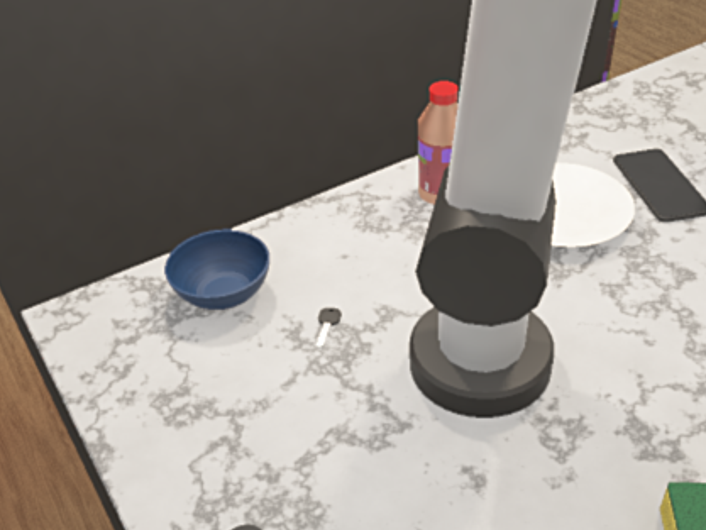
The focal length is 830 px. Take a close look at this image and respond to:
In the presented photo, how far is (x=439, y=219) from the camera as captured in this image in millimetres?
655

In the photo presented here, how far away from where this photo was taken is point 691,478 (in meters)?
0.68

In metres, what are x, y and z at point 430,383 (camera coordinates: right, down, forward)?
(0.071, 0.108, 0.745)

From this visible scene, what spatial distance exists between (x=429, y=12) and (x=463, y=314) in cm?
75.9

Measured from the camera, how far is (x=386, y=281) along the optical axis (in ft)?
2.95

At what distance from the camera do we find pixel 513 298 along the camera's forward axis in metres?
0.66

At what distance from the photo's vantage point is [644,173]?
1.01 m

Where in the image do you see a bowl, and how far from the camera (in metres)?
[217, 268], 0.922 metres

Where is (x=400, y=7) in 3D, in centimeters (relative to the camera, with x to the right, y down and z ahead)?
(7.2, -38.6, 127.2)

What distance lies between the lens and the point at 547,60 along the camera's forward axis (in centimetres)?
54.7

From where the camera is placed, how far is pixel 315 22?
1208mm

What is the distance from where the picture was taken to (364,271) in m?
0.92

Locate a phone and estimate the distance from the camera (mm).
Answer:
[662, 185], 993 mm
